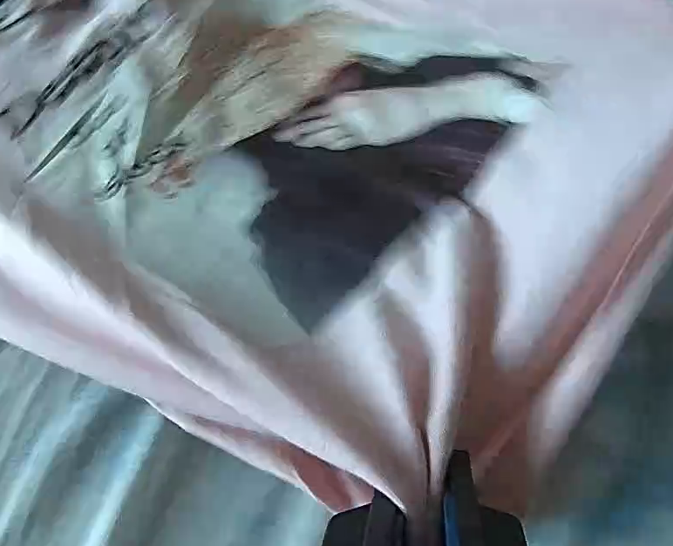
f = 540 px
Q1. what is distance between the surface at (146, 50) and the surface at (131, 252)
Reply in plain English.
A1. They're about 4.2 inches apart.

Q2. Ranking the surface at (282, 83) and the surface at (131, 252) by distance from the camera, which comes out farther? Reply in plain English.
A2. The surface at (282, 83) sits farther back.

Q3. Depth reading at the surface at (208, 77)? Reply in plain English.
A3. Its depth is about 9.1 inches.

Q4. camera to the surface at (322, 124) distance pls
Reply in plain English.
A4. That's 8.6 inches.

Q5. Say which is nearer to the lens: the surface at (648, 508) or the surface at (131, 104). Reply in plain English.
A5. Looks like the surface at (648, 508).

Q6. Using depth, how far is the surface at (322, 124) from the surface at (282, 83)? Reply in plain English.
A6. approx 1.3 inches

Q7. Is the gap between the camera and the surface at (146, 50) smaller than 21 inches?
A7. Yes

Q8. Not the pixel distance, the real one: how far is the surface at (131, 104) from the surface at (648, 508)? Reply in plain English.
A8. Looks like 11.1 inches.

